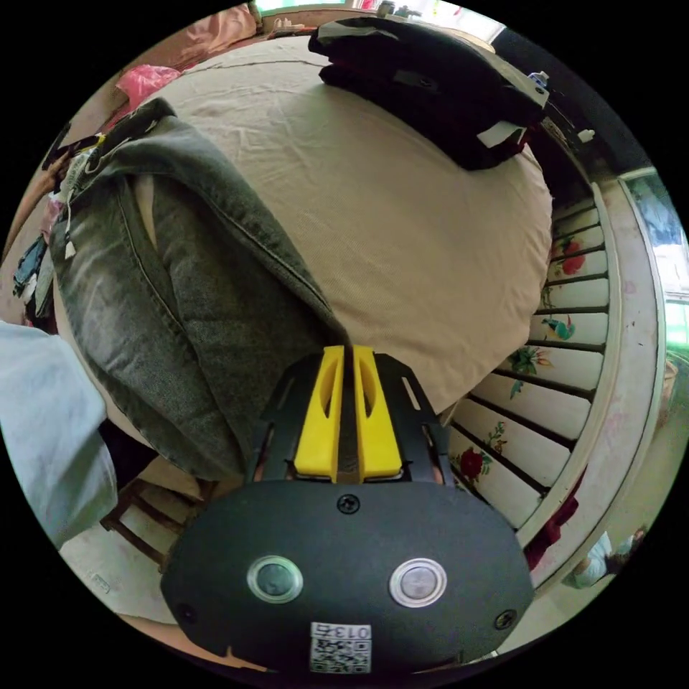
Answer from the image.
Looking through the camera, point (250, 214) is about 5.2in away.
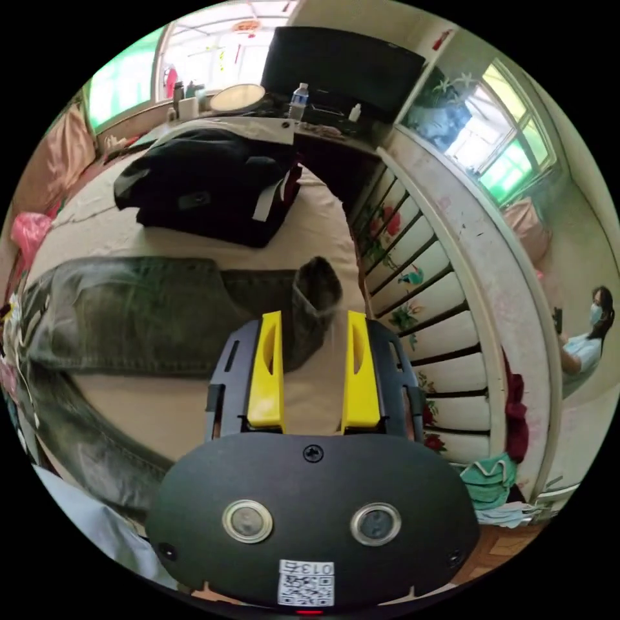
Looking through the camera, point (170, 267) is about 10.0in away.
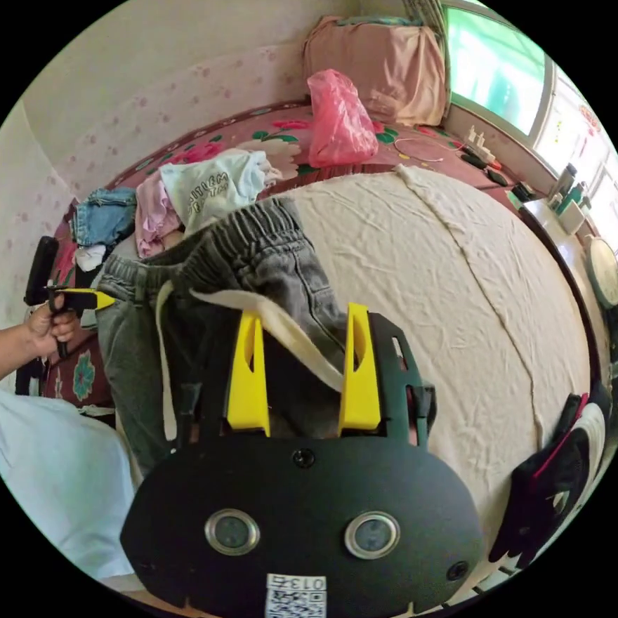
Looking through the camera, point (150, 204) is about 15.9in away.
